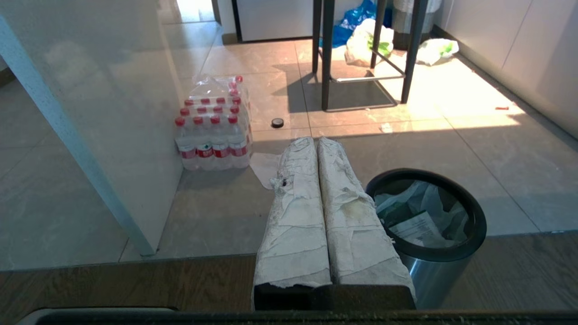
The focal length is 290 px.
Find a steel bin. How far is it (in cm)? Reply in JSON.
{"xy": [429, 253], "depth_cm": 46.5}
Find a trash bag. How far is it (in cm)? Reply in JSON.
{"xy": [420, 214], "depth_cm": 62.5}
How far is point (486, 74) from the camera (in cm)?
164.5
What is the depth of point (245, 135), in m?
1.086
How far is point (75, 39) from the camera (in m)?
0.591
